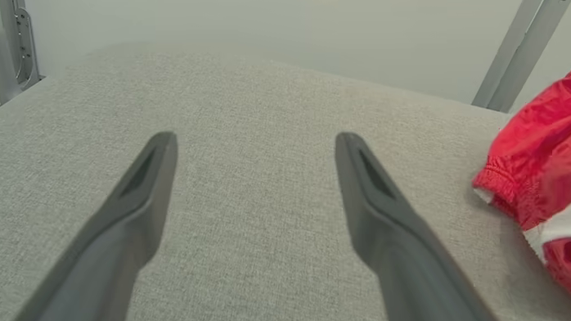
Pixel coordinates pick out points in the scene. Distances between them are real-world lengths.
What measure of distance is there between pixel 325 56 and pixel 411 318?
0.77 metres

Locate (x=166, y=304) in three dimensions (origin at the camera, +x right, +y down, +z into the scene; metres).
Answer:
(-0.065, 0.078, 0.219)

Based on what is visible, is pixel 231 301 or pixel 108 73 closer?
pixel 231 301

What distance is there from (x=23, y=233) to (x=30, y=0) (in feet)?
2.55

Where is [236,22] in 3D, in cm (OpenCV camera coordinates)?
(-9.6, -27.5, 77.2)

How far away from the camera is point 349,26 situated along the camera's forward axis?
758 millimetres

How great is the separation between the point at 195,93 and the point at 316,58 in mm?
459

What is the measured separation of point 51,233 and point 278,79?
0.965 ft

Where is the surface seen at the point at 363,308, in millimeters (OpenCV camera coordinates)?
(44, 83, 241)

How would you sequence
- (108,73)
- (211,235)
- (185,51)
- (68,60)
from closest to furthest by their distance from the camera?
(211,235)
(108,73)
(185,51)
(68,60)

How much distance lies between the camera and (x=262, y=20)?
766 millimetres

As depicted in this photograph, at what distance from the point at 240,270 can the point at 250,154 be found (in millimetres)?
109

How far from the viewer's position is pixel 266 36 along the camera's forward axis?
784 mm

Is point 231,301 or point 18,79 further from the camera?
point 18,79

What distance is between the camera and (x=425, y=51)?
2.536 feet

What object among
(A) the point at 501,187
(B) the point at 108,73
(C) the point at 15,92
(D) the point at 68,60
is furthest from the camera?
(D) the point at 68,60

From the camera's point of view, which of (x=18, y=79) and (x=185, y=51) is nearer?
(x=185, y=51)

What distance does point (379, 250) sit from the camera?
82mm

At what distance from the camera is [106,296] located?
68mm

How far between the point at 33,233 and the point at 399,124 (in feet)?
1.10

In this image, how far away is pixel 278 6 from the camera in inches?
29.38

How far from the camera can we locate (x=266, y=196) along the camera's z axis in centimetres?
29.2

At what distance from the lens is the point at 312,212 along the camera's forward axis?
289mm
